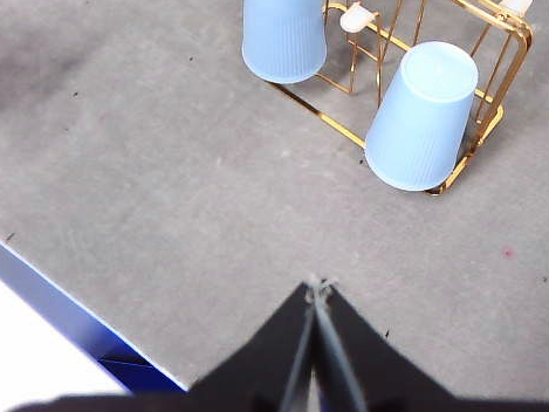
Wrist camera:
how much deeper in the frame is the spot at [516, 103] than the spot at [424, 318]
Answer in m. No need to be exact. Just the number. 0.07
Depth ordering question: the spot at [329, 310] in front of the spot at [66, 252] relative to the camera? Yes
Estimate the real-world distance between the spot at [66, 252] and the spot at [329, 310]. Answer in m. No need to be exact. Just the number. 0.42
How far would I have to move to get from the spot at [516, 103] to the spot at [217, 242] in a straight line? Answer in m. No need to be exact. Just the number. 0.33
Range to the spot at [318, 173]? Answer in m. No need to be exact. Just the number. 0.50
